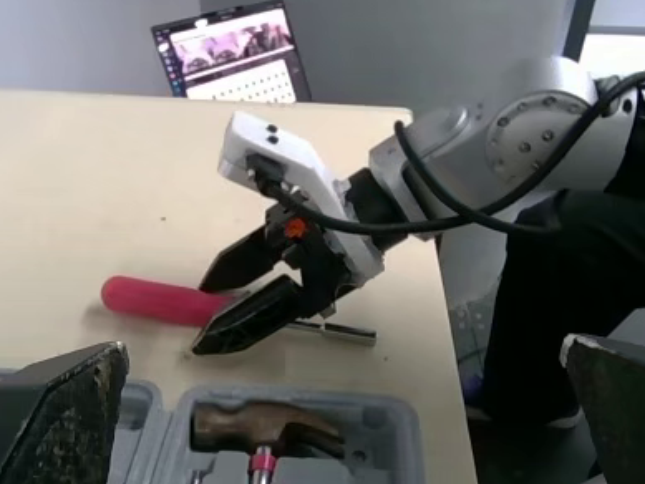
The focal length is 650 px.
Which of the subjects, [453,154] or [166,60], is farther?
[166,60]

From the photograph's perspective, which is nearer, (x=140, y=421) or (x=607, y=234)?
(x=140, y=421)

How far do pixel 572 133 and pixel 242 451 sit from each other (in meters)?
0.207

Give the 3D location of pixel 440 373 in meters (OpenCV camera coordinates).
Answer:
(0.065, 0.073, 0.360)

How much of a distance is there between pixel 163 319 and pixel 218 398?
9.1 cm

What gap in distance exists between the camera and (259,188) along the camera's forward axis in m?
0.320

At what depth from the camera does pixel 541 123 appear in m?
0.302

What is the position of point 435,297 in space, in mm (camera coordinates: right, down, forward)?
(72, 36, 422)

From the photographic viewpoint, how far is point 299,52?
117.5cm

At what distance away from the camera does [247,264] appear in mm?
384

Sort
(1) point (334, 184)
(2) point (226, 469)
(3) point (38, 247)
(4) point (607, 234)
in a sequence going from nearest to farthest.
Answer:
(2) point (226, 469) < (1) point (334, 184) < (3) point (38, 247) < (4) point (607, 234)

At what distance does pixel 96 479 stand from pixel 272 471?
0.693 feet

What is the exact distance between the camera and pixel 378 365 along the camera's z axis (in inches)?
14.40

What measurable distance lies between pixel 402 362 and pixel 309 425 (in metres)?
0.088

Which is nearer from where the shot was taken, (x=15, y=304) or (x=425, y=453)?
(x=425, y=453)

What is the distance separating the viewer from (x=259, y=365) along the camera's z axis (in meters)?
0.361

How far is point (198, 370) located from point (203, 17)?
28.60 inches

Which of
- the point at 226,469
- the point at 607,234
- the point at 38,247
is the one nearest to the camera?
the point at 226,469

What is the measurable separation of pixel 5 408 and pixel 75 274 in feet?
1.252

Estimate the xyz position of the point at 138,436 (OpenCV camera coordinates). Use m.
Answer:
(-0.085, 0.091, 0.292)

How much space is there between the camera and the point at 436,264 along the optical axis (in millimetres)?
454

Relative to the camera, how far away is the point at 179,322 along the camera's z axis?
386 mm

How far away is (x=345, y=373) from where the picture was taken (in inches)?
14.08
